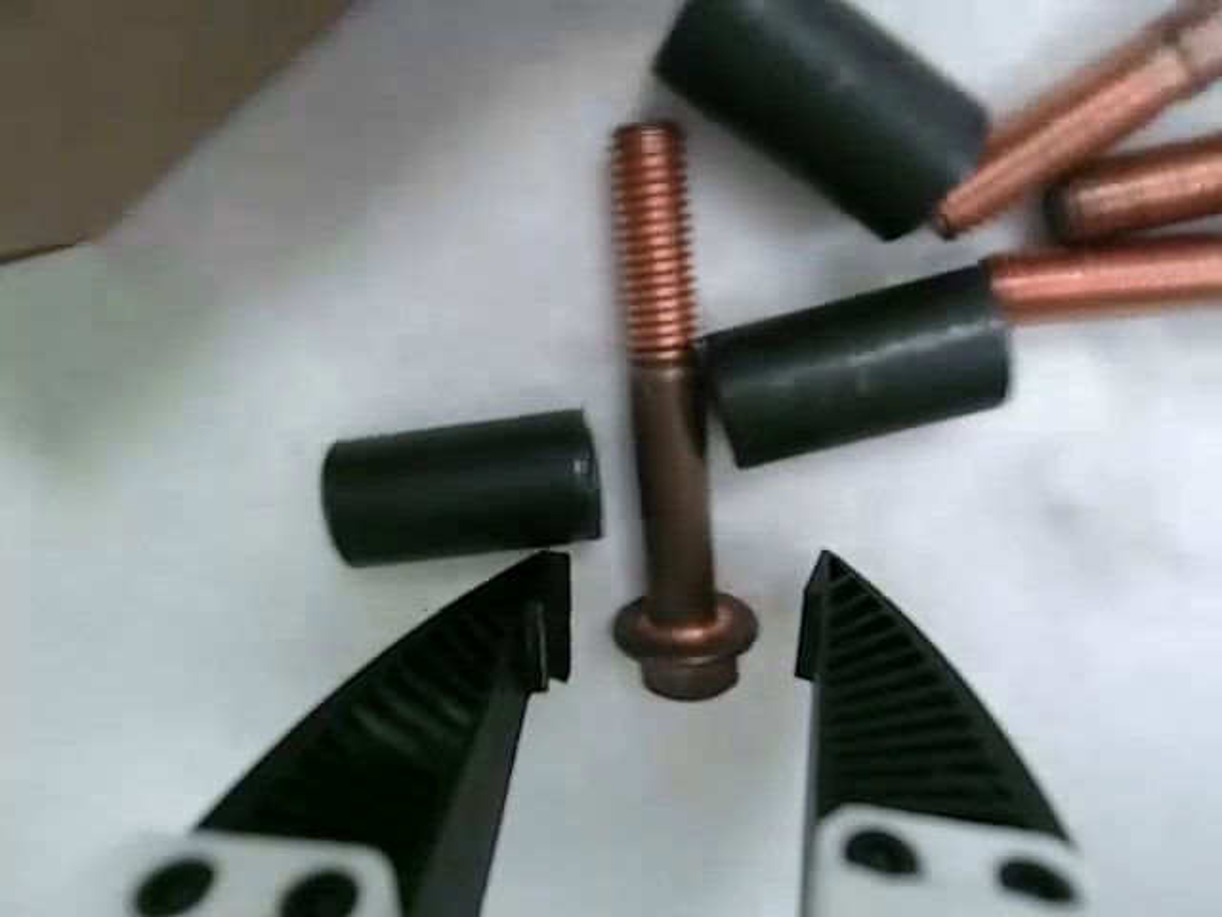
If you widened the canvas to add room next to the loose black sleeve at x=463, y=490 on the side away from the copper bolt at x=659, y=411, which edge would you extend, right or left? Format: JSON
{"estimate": "left"}
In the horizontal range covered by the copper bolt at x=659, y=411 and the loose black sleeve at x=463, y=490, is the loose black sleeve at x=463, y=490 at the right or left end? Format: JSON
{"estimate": "left"}
